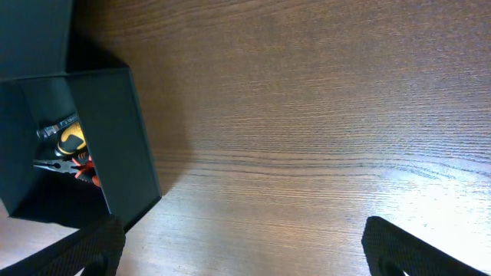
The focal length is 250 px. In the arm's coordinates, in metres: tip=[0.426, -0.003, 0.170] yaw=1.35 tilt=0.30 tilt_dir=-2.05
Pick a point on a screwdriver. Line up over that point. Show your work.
Screwdriver: pixel (70, 144)
Where the gripper would land: (293, 113)
Offset right in the picture ≈ -0.285 m
Offset up in the picture ≈ -0.058 m
Picture right, in the arm's axes = (cos(yaw), sin(yaw)) = (cos(1.35), sin(1.35)) = (0.219, 0.976)
Picture up, in the arm's axes = (-sin(yaw), cos(yaw)) = (-0.976, 0.219)
Move = offset right × picture right + offset up × picture up = -0.285 × (0.219, 0.976) + (-0.058) × (-0.976, 0.219) = (-0.006, -0.291) m
New position = tip + move = (0.426, -0.003) + (-0.006, -0.291) = (0.420, -0.294) m
Distance to move = √((-0.006)² + (-0.291)²) = 0.291 m
Already lined up (within 0.02 m)? 0.291 ≥ 0.02, so no
